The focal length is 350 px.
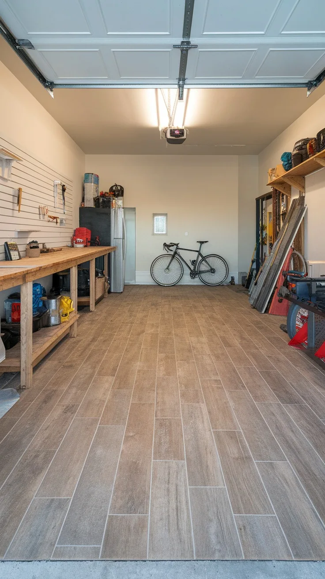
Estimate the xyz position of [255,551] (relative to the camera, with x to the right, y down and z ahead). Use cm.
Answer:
(33, 93, 126)

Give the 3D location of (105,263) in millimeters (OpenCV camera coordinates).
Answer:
(-1162, -529, 7250)

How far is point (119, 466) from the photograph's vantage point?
1.73 meters

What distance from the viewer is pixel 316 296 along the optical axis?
10.7 ft

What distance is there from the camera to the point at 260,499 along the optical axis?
59.3 inches

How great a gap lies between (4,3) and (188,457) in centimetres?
280

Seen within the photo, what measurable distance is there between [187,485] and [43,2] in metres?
2.80

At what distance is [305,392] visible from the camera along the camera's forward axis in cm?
261

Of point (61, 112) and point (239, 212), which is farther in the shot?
point (239, 212)

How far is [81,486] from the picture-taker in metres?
1.58

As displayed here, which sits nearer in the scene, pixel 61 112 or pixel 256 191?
pixel 61 112

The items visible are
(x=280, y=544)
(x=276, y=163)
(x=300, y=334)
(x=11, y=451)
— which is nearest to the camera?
(x=280, y=544)

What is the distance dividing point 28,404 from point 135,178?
7.21m

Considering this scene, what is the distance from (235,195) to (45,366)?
6951 millimetres

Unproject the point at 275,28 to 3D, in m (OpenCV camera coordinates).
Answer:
(0.75, -1.73, 2.34)

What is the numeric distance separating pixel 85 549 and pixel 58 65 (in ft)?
10.4

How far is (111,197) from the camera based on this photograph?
7699 mm

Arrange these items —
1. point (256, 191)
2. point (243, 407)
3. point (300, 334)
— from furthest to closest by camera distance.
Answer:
point (256, 191) > point (300, 334) > point (243, 407)

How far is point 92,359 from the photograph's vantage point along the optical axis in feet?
11.0

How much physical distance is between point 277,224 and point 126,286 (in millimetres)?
3891

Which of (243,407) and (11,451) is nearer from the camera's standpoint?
(11,451)

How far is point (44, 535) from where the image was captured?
1.32m

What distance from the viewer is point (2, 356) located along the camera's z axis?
249cm
